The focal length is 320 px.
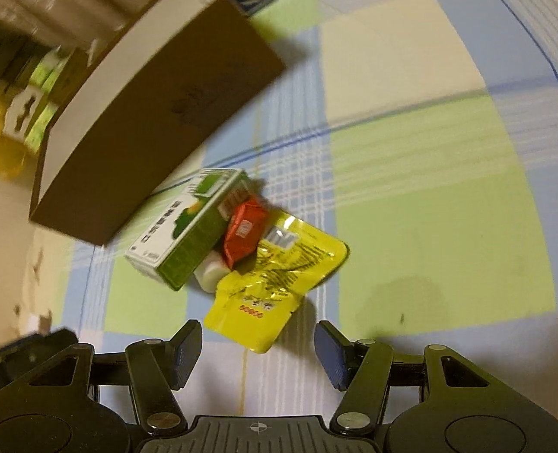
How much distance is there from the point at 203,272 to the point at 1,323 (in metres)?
1.723

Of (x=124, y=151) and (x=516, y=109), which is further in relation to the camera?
(x=124, y=151)

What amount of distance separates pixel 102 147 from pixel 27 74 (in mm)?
1810

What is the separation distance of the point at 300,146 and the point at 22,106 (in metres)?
1.617

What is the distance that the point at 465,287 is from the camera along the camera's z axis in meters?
0.173

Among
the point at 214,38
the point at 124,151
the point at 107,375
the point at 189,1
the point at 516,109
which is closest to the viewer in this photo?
the point at 107,375

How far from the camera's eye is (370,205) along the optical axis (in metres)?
0.229

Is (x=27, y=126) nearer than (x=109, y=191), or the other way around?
(x=109, y=191)

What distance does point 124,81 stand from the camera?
46.3cm

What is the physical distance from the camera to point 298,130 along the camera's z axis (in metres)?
0.290

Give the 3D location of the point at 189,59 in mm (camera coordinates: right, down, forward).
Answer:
(-82, -162, 273)

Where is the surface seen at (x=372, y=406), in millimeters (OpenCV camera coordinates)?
(21, 39, 61)

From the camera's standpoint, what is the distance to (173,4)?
1.312 ft

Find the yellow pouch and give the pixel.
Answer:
[274, 284]

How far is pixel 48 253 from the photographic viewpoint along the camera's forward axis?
1.210 m

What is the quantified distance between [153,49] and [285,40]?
240mm

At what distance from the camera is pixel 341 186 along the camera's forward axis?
247mm

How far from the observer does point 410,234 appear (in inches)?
8.08
